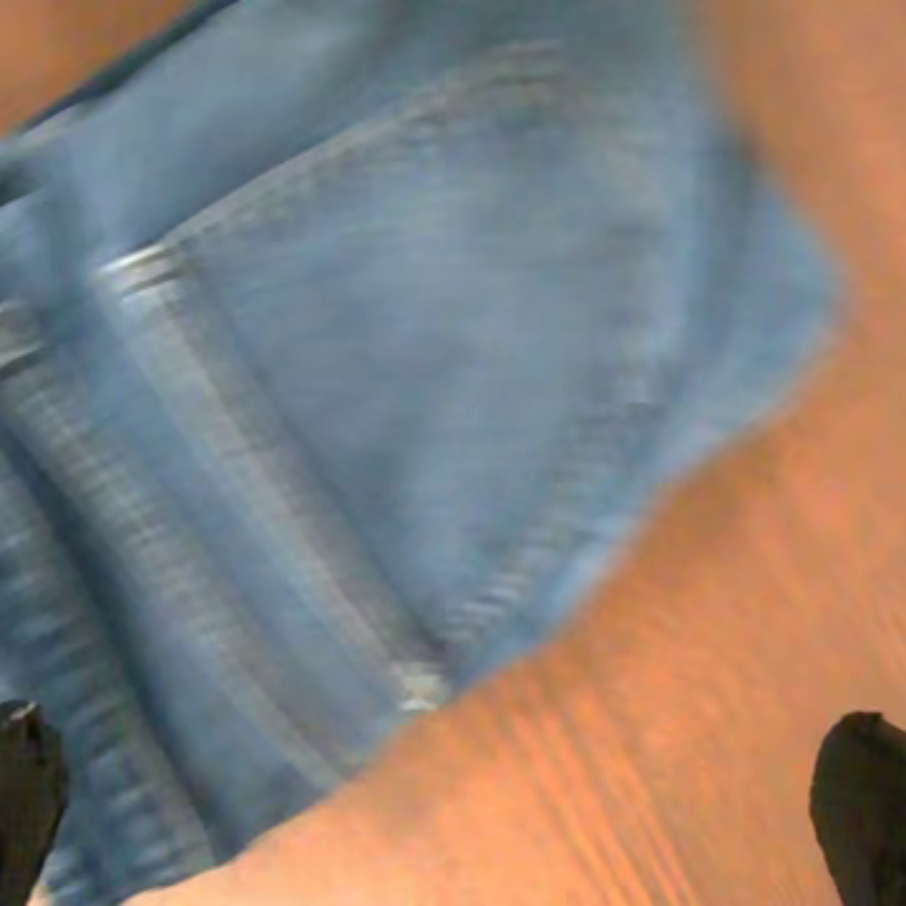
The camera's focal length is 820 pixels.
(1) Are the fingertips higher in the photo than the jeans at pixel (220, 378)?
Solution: No.
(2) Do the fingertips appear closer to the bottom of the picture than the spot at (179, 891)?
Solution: No.
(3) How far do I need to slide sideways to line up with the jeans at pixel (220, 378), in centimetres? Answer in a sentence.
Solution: I need to move sideways to line up with the jeans at pixel (220, 378), and the move is 6.2 centimetres left.
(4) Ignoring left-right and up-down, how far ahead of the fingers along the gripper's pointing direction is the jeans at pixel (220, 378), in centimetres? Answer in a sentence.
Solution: In the gripper's forward direction, the gap from the tips to the jeans at pixel (220, 378) measures 14.4 centimetres.
